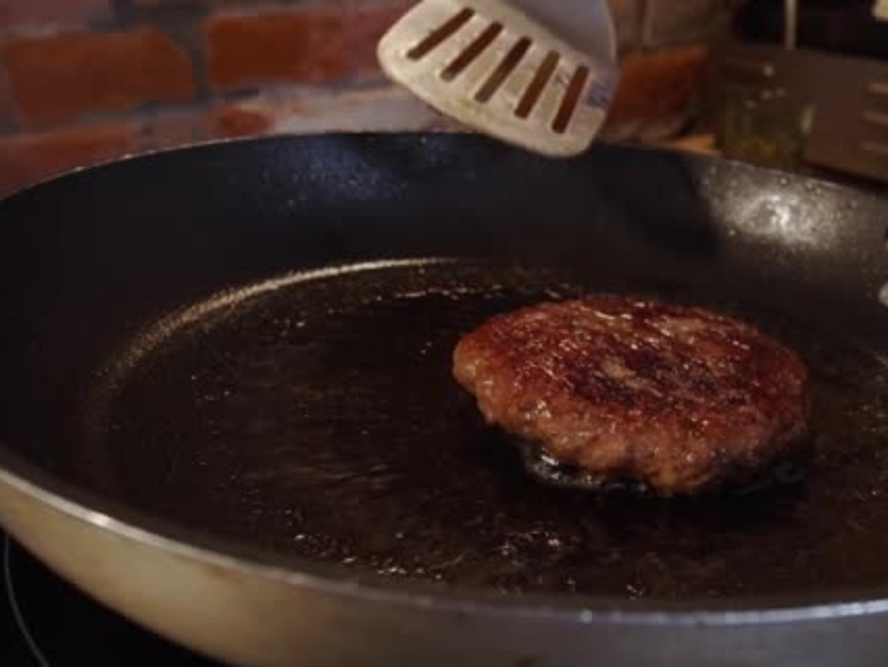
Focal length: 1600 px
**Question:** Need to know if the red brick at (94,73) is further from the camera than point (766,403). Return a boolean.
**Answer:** True

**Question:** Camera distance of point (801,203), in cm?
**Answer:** About 154.8cm.

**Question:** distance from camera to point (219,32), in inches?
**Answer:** About 71.9in.

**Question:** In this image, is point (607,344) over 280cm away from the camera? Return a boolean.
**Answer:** False

